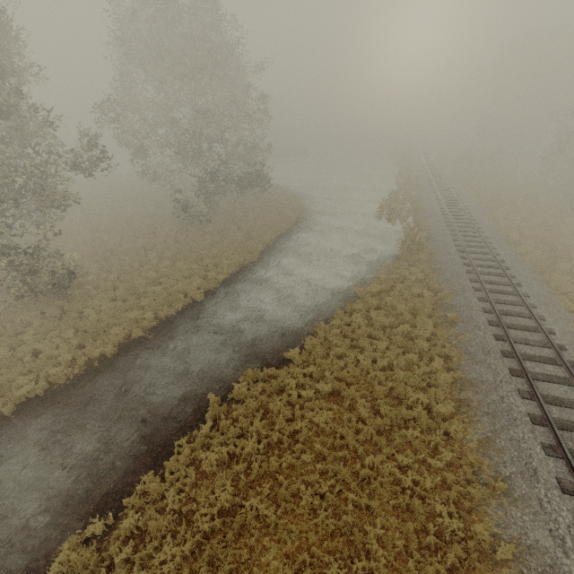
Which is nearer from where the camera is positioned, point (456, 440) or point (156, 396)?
point (456, 440)

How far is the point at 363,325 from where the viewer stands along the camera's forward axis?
1391 centimetres

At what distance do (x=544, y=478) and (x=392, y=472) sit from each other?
12.9 feet

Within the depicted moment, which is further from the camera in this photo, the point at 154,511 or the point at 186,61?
the point at 186,61

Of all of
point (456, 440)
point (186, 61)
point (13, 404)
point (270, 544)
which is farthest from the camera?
point (186, 61)

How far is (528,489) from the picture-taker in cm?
769

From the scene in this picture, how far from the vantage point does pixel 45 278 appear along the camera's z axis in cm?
1511

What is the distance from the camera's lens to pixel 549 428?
29.0ft

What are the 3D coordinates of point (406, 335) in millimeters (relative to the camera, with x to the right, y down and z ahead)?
(5717, 2334, 13703)

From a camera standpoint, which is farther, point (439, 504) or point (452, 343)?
point (452, 343)

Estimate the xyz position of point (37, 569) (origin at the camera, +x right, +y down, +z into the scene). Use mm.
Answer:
(-6208, 7033, 7133)

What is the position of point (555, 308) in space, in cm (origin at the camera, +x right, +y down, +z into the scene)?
(1328, 104, 1419)

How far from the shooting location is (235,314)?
15820 mm

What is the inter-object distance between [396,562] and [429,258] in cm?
1689

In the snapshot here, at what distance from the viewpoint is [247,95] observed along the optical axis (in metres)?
26.5

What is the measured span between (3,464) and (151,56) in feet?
86.6

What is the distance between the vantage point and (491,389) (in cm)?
1036

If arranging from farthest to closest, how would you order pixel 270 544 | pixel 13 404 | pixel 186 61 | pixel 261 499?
pixel 186 61
pixel 13 404
pixel 261 499
pixel 270 544

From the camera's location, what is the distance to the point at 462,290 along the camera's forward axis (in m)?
15.8

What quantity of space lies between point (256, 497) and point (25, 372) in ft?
37.7

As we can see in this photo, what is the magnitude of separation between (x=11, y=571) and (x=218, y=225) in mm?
23231

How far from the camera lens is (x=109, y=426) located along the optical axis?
10383mm
